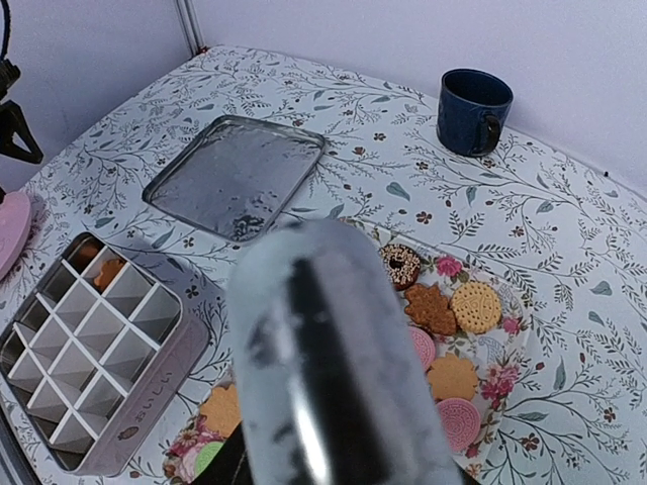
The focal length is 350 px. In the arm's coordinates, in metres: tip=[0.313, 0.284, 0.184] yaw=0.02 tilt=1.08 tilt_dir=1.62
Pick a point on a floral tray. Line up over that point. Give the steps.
Floral tray: pixel (497, 351)
Going straight down, the gripper lands at: (346, 444)
Error right in the picture ≈ 0.133 m
Error up in the picture ≈ 0.063 m
Picture right, in the arm's axes = (cos(yaw), sin(yaw)) = (cos(0.02), sin(0.02)) = (1.000, 0.020)
Picture up, in the arm's axes = (-sin(yaw), cos(yaw)) = (-0.020, 1.000)
Move = error right × picture right + error up × picture up = 0.133 × (1.000, 0.020) + 0.063 × (-0.020, 1.000) = (0.132, 0.066) m
Goal = tip + move = (0.313, 0.284) + (0.132, 0.066) = (0.445, 0.350) m
Distance to move = √(0.132² + 0.066²) = 0.148 m
Lined up already (within 0.02 m)? 0.148 ≥ 0.02, so no
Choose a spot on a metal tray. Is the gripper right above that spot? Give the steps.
Metal tray: pixel (229, 182)
Going straight down, the gripper lands at: (346, 444)
Error right in the picture ≈ -0.124 m
Error up in the picture ≈ 0.284 m
Picture right, in the arm's axes = (cos(yaw), sin(yaw)) = (cos(0.02), sin(0.02)) = (1.000, 0.020)
Picture up, in the arm's axes = (-sin(yaw), cos(yaw)) = (-0.020, 1.000)
Move = error right × picture right + error up × picture up = -0.124 × (1.000, 0.020) + 0.284 × (-0.020, 1.000) = (-0.130, 0.282) m
Goal = tip + move = (0.313, 0.284) + (-0.130, 0.282) = (0.183, 0.566) m
Distance to move = √((-0.130)² + 0.282²) = 0.311 m
Lined up (within 0.02 m)? 0.311 ≥ 0.02, so no
